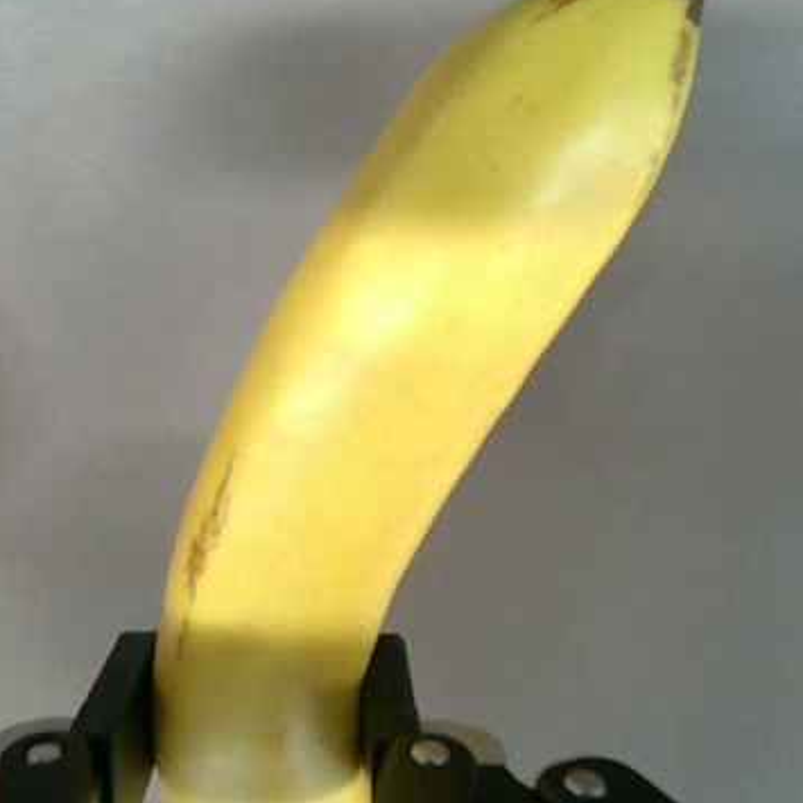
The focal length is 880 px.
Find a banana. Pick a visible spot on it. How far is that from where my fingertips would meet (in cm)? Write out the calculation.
Where the fingertips would meet: at (257, 712), depth ≈ 16.4 cm
Banana: at (510, 177), depth ≈ 10.6 cm
Ahead = object depth - fingertip depth = 10.6 - 16.4 = -5.8 cm
Right of the fingertips ≈ 3.4 cm
Down from the fingertips ≈ -8.7 cm
Total distance = √(ahead² + right² + down²) = √((-5.8)² + 3.4² + (-8.7)²) = 11.0 cm
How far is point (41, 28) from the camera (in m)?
0.19
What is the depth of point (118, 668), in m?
0.14
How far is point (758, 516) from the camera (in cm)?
22.1
